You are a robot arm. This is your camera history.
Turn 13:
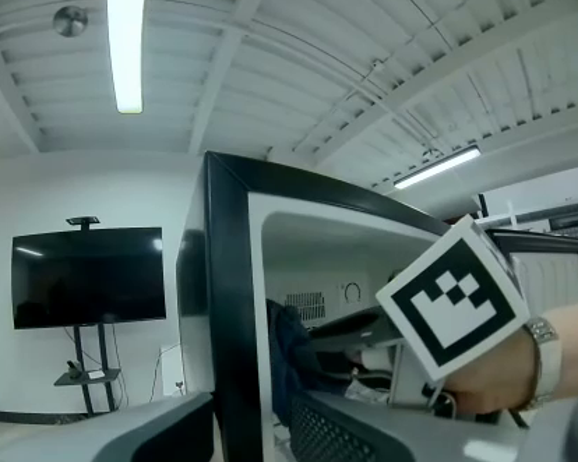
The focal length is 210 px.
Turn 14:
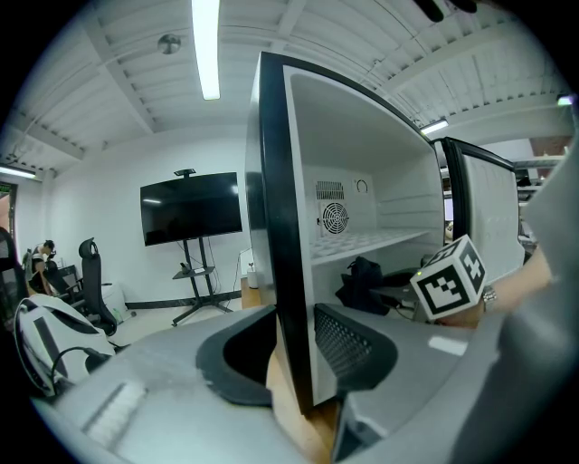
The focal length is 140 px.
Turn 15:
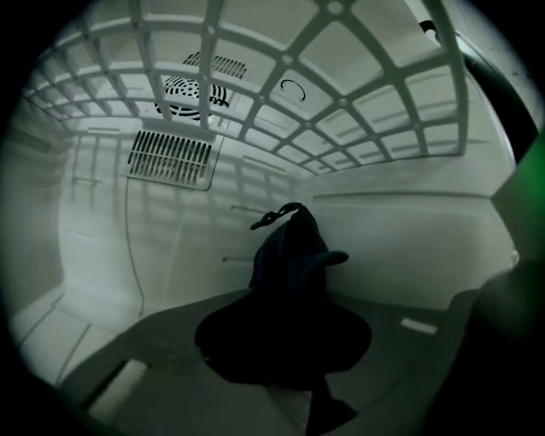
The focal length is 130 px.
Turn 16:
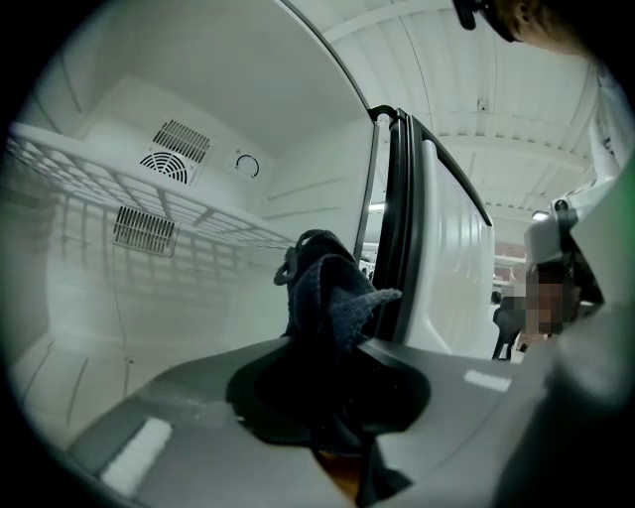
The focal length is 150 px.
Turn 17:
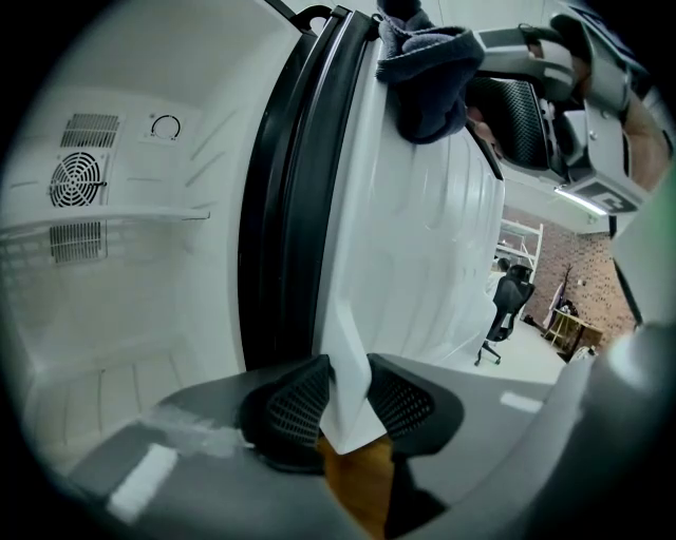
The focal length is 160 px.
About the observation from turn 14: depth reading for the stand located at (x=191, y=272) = 1.3 m.
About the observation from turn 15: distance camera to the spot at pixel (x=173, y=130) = 0.1 m.
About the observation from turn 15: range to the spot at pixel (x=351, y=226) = 0.1 m.
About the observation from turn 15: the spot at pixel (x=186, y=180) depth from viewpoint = 0.1 m.
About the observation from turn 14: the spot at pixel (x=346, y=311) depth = 0.1 m.
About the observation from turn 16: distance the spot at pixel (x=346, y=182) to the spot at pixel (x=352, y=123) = 0.1 m.
